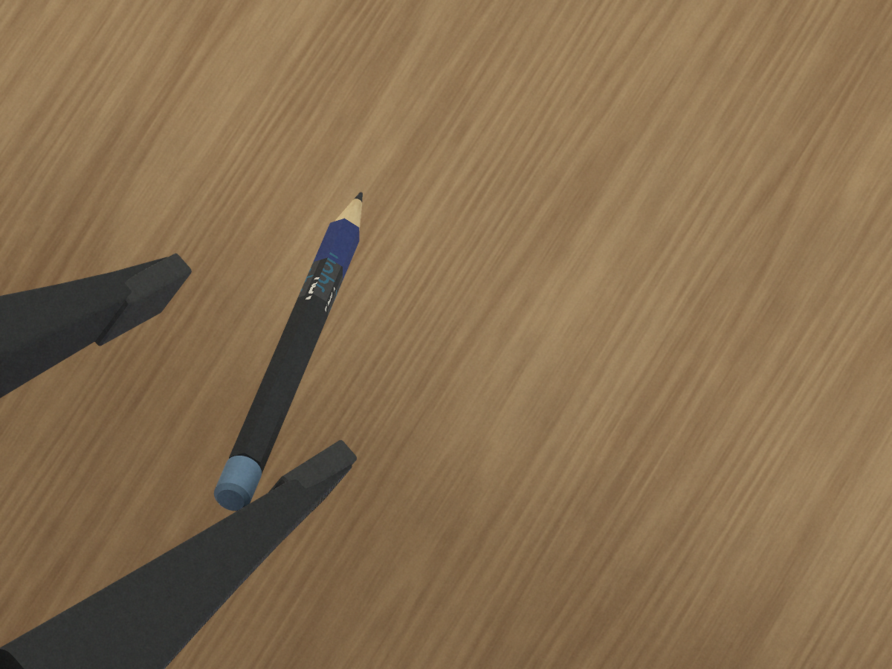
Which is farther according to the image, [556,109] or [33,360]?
[556,109]

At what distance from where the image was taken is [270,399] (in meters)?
0.761

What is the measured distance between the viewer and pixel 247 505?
73.2cm

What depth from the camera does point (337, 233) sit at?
80.4cm

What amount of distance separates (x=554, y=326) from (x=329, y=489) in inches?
46.06

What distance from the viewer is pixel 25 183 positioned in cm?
194.0

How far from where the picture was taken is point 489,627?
6.140 ft

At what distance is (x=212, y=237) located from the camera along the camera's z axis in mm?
1932

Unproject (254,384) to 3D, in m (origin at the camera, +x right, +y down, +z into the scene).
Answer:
(-0.100, 0.026, 1.908)

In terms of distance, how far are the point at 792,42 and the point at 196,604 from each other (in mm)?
1300

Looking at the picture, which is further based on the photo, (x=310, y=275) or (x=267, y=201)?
(x=267, y=201)

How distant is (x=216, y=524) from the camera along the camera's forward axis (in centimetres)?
72.2

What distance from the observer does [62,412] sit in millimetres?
1904

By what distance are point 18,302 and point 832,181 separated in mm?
1248

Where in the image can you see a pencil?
[289, 361]

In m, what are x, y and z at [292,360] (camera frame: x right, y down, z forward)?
(-0.033, 0.006, 0.772)

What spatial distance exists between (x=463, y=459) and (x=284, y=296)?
0.130 m

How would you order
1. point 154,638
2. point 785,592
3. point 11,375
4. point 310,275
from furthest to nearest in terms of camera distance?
point 785,592, point 310,275, point 11,375, point 154,638
